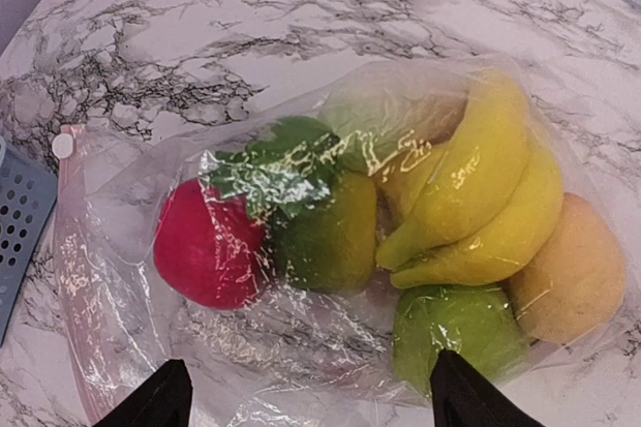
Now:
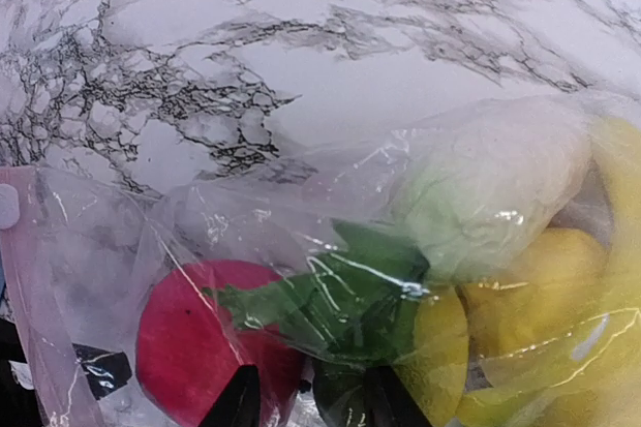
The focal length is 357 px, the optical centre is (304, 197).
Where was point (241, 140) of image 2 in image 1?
[227, 118]
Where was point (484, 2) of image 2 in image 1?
[402, 11]
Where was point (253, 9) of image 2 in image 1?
[234, 32]
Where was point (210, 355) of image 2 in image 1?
[206, 215]
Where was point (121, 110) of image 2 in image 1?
[138, 107]
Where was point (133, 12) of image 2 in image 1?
[143, 38]
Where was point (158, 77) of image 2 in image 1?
[166, 82]
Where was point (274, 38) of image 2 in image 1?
[249, 50]
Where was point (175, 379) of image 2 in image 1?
[181, 238]
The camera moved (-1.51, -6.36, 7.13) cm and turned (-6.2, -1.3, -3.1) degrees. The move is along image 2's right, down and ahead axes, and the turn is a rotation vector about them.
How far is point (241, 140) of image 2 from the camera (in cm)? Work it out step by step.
Match in image 1: (227, 118)
Lens distortion: small
Corrected for the turn = (227, 118) rotated by (6.2, 1.3, 3.1) degrees = (239, 73)
Parallax in y = 73 - 140 = -67 px
Pixels from centre = 73 - 197 = -124 px
Depth = (focal length · move down - pixels from centre · move ahead) / parallax = (357 · (-6.36) - (-124) · 7.13) / (-67) = (-2270.52 - (-884.12)) / (-67) = -1386.4 / (-67) = 20.7 cm
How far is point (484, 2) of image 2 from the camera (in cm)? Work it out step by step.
Match in image 1: (402, 11)
Lens distortion: too large to triangulate
Estimated depth ≈ 19.3 cm
